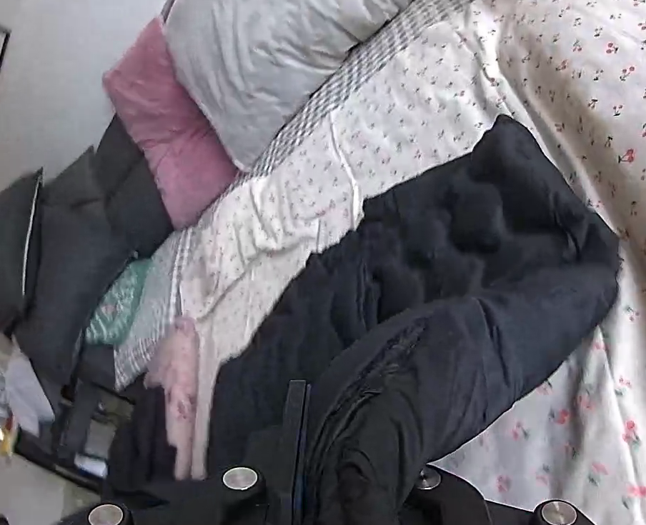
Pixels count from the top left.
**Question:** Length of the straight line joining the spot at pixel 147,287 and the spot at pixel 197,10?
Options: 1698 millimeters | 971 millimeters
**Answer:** 971 millimeters

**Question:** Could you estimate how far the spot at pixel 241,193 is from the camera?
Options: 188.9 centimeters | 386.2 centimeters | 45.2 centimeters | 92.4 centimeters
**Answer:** 92.4 centimeters

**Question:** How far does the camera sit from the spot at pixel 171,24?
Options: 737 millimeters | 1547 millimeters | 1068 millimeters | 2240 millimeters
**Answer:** 1068 millimeters

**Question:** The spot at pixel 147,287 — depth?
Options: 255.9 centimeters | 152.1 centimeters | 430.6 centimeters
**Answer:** 152.1 centimeters

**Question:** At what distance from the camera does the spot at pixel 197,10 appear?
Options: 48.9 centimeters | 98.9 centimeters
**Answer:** 98.9 centimeters

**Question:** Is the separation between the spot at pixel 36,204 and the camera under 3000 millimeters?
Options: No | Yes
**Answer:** Yes

